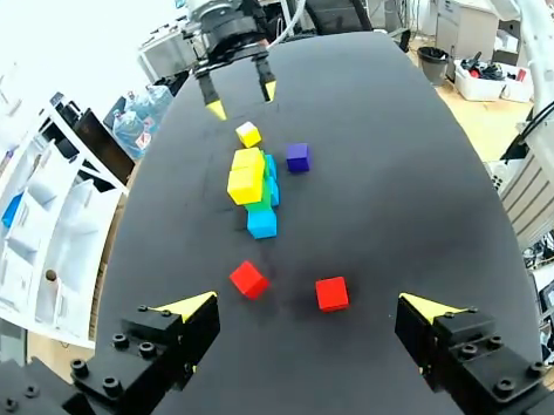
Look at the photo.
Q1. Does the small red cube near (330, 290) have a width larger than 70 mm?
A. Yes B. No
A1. B

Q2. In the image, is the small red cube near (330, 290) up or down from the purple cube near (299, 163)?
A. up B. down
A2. B

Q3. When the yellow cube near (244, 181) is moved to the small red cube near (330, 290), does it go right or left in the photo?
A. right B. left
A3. A

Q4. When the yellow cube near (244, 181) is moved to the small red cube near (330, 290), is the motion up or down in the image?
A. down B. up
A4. A

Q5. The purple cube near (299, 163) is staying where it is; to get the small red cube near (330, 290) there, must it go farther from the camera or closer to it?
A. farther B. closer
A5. A

